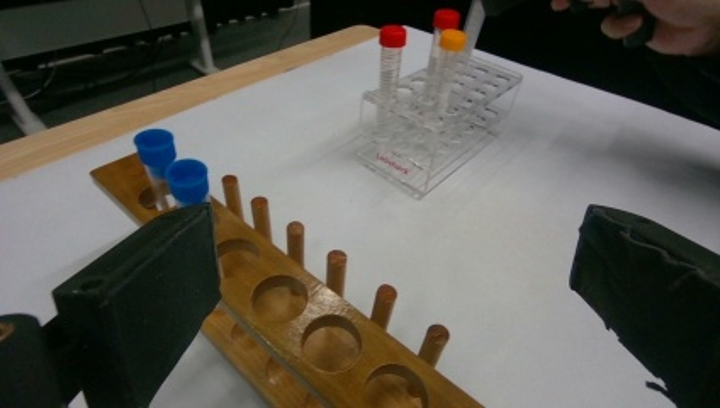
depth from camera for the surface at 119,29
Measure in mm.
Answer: ~1483 millimetres
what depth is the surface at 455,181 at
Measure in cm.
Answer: ~36 centimetres
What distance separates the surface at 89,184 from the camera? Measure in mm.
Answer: ~314 millimetres
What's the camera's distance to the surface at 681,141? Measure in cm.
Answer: ~44 centimetres
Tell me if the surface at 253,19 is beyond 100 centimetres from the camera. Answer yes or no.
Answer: yes
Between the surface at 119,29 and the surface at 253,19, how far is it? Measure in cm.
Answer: ~107 centimetres
